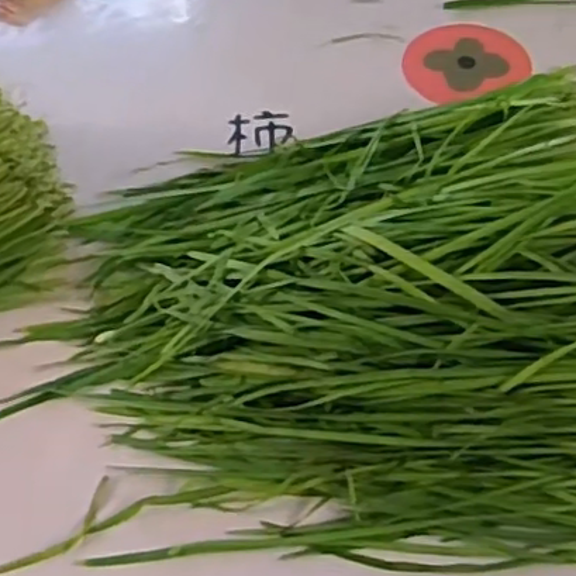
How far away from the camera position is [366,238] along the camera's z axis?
0.448m

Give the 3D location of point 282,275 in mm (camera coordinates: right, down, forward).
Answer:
(-3, -8, 449)

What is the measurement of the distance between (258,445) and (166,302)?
0.325 feet

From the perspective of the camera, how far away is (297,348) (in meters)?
0.441

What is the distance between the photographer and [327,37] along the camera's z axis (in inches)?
25.48

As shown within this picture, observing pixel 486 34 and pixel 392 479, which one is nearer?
pixel 392 479

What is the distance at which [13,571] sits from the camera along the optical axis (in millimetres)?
416

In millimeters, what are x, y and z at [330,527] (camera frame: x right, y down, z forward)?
(21, 120, 418)

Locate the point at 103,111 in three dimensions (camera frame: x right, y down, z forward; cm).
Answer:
(-14.1, -13.5, 60.8)

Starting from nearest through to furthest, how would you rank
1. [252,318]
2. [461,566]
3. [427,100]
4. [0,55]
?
[461,566]
[252,318]
[427,100]
[0,55]

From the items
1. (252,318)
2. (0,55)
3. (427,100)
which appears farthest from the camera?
(0,55)

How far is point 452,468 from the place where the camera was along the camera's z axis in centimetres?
42.1

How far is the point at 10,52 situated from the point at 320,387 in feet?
1.374

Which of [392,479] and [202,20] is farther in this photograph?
[202,20]

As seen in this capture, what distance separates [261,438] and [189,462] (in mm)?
40

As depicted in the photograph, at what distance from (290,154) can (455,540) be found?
252mm

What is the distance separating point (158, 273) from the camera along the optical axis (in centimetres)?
48.3

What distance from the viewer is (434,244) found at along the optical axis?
0.437m

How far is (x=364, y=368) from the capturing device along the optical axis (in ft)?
1.400

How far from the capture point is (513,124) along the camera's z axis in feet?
1.616

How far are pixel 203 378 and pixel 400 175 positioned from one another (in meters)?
0.169

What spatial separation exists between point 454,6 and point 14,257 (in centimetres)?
40.2

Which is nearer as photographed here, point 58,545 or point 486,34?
point 58,545
